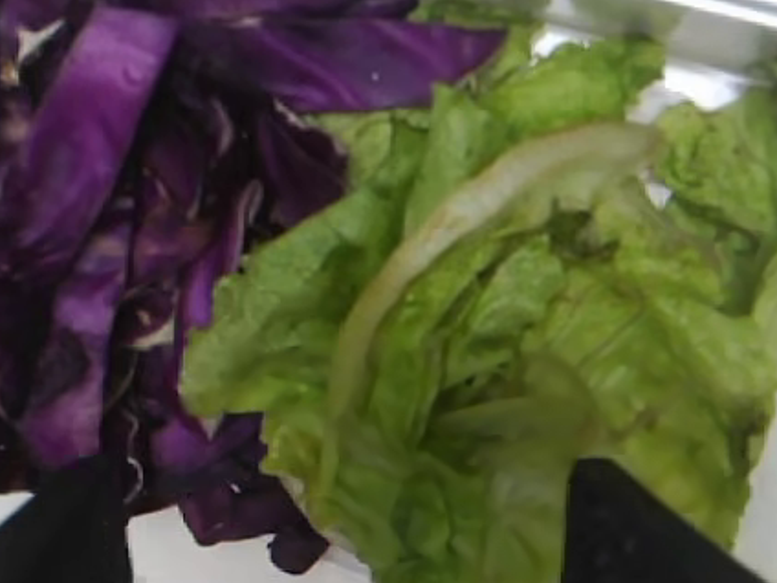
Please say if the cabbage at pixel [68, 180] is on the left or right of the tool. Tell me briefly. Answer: Easy: left.
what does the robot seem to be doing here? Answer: It looks to be picking up or serving salad vegetables.
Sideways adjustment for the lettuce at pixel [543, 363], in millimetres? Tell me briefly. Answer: Roughly 36mm to the right for the lettuce at pixel [543, 363].
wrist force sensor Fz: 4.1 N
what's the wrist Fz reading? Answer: 4.1 N
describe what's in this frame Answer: A close-up of shredded purple leaves on the left and green leafy pieces on the right, with dark gripper fingers at the bottom corners.
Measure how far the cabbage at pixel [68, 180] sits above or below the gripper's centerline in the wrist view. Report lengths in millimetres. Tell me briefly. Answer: Go 29mm up.
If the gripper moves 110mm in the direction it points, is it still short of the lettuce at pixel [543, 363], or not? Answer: no
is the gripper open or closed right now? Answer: Open
